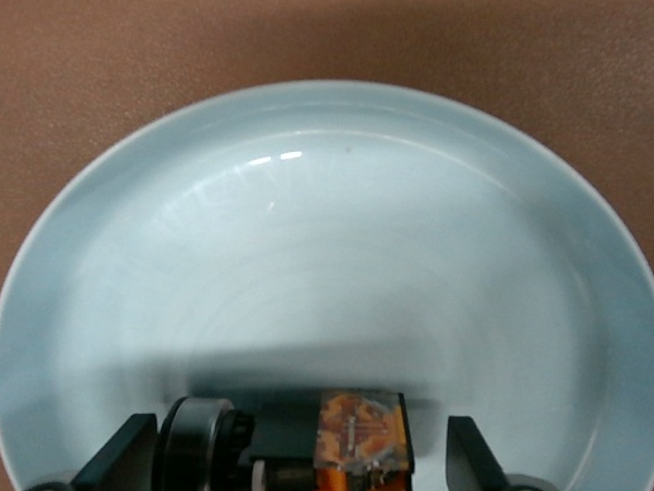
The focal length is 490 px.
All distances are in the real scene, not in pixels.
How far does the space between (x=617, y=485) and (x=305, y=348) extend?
0.10 metres

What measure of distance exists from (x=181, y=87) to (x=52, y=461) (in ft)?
0.37

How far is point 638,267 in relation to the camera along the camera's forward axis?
12.1 centimetres

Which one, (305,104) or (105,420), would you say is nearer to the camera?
(305,104)

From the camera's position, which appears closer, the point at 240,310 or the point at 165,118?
the point at 165,118

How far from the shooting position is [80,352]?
14.0 cm

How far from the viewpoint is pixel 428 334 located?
0.14m

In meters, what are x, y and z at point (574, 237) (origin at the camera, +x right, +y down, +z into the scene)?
(0.064, -0.002, 0.126)

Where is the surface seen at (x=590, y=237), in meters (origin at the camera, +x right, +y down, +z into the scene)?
(0.067, -0.002, 0.124)

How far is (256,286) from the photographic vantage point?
0.14 m

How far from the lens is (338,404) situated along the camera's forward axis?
0.14 m

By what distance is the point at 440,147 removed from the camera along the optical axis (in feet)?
0.40

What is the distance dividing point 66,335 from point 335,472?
8.3cm

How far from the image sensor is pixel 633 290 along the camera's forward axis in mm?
125

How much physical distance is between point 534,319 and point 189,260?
9.8 cm

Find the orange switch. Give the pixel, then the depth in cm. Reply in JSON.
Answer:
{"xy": [348, 467], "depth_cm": 11.6}

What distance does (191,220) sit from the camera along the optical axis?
0.13 m
